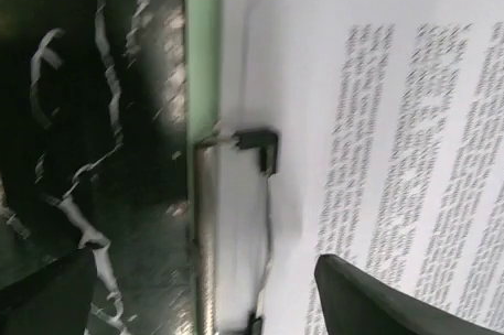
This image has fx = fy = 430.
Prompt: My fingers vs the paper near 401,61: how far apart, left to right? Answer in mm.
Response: 66 mm to the right, more or less.

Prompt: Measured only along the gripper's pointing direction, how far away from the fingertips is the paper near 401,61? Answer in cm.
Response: 5.0 cm forward.

